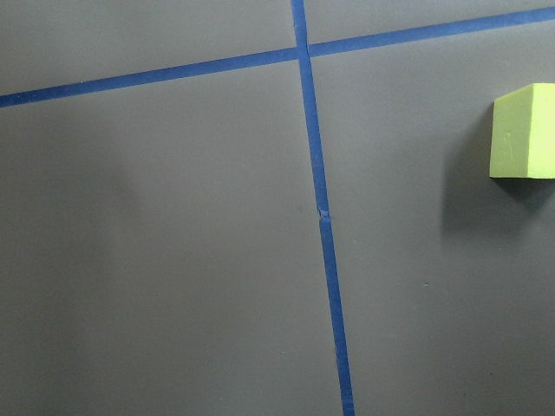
Q: distance between the surface at (215, 304) and the surface at (208, 265)? -> 35 mm
How far does the surface at (244, 64) lie from the point of view of this shot? -> 330 mm
What is the depth value of the surface at (52, 225)? -> 355 mm
Camera-to-surface at (334, 167) range? -> 333 mm
